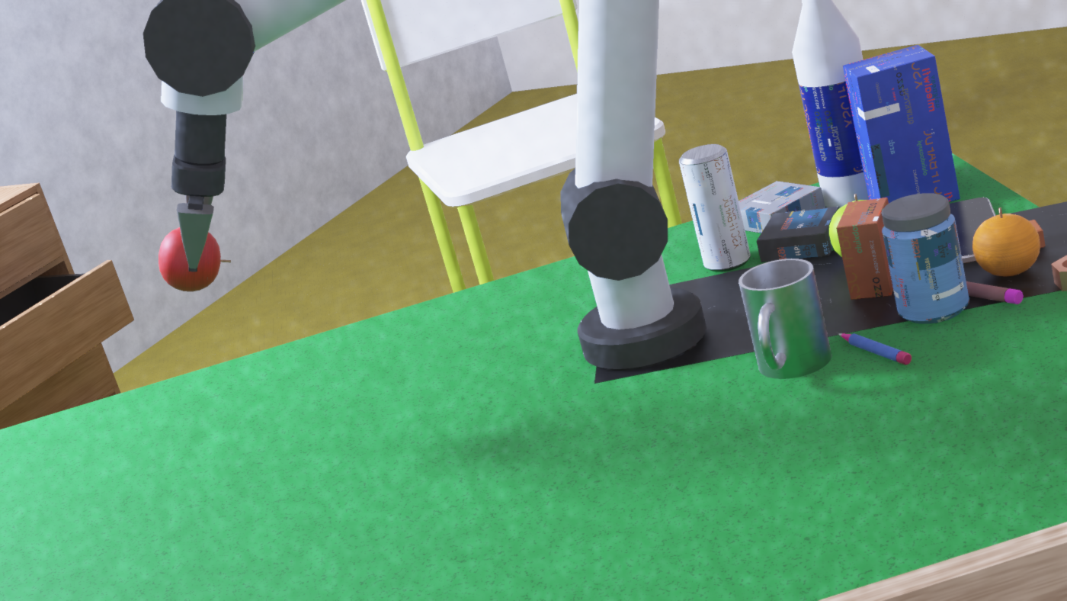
> quick q: the box at x=778, y=203 under 1.1 m from the cam? Answer yes or no.
no
> In terms of distance to the camera, which is greater: the can at x=715, y=207 or the spot at x=402, y=137?
the spot at x=402, y=137
> Depth of the spot at x=766, y=304 from the viewer?
about 1.51 m
> Distance from camera to the spot at x=912, y=321: does it exceed 3 m? Answer yes or no.
no
> Need depth of the spot at x=51, y=199 from the camera.
about 3.85 m
> Which is nearer in depth, the spot at x=193, y=332 or the spot at x=33, y=254?
the spot at x=33, y=254
> Guess how far the spot at x=40, y=26 is from the lens.
about 3.84 m
